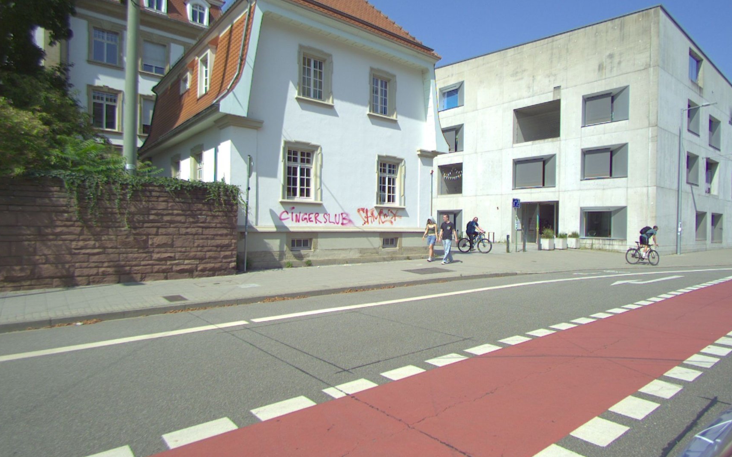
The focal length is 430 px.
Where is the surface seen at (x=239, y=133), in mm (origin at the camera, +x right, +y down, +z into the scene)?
(-3710, -2677, 12473)

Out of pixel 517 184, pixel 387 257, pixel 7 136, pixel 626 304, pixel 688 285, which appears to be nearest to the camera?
pixel 626 304

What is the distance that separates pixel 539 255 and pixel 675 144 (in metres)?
13.0

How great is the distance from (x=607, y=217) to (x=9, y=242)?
3445cm

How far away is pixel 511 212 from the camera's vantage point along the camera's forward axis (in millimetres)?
30949

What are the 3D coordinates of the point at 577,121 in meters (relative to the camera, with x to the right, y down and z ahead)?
(13.51, -6.57, 27.17)

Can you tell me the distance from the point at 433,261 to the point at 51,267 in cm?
1119

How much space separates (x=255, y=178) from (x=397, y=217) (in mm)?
5978

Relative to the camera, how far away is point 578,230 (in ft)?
86.9

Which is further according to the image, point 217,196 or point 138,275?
point 217,196

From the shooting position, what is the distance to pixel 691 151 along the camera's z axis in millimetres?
27893

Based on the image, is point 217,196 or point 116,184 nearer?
point 116,184

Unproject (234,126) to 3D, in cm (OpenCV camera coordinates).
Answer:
(-383, -286, 1236)

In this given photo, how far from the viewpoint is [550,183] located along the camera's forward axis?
94.1ft

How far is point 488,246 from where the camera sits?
25.1 meters

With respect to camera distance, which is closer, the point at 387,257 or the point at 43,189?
the point at 43,189

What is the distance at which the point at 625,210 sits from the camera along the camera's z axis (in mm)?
25241

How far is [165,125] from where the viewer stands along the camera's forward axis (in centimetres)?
1855

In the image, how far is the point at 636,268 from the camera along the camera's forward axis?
1633 centimetres

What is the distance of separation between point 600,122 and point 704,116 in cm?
888

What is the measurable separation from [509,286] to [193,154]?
1151cm

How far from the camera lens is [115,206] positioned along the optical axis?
9.75 m

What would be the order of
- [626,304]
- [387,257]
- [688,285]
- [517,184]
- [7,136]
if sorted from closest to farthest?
[626,304]
[7,136]
[688,285]
[387,257]
[517,184]
